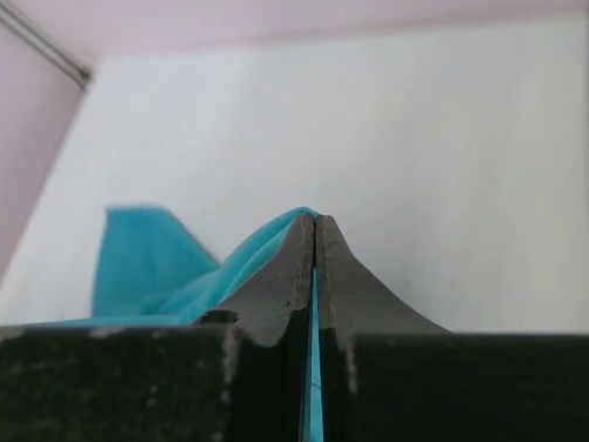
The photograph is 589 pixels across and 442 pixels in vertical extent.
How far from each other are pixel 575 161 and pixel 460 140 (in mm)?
115

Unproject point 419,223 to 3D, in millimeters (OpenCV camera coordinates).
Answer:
(133, 4, 482)

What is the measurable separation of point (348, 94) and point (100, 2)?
367 millimetres

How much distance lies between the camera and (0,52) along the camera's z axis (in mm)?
774

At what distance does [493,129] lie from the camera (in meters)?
0.479

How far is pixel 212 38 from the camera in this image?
25.17 inches

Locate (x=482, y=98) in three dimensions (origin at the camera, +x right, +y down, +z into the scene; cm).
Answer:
(20.9, -13.7, 49.6)

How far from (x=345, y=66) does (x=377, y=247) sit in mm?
250

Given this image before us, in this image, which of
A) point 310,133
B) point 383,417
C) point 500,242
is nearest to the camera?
point 383,417

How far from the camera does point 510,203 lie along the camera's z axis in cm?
44.6

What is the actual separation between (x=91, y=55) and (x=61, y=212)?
0.841ft

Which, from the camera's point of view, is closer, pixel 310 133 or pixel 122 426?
pixel 122 426

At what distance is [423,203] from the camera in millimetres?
487

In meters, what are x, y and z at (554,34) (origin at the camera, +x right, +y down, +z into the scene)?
(0.288, -0.207, 0.487)

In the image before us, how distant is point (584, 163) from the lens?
1.400 feet

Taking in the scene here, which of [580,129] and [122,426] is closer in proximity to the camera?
[122,426]

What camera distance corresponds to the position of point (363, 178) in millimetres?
528

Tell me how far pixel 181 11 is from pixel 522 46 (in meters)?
0.431

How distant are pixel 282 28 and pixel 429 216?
12.49 inches

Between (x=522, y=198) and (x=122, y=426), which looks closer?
(x=122, y=426)

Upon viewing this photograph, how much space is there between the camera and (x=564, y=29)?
1.587ft

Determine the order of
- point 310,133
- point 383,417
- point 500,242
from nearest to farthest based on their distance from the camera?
1. point 383,417
2. point 500,242
3. point 310,133

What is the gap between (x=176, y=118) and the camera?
0.693 meters
